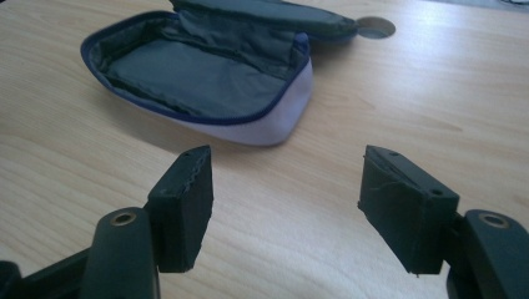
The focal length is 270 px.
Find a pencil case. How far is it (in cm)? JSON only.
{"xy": [206, 64], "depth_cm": 28.6}
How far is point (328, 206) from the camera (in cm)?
19.5
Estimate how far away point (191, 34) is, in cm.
31.2
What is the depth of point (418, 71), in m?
0.272
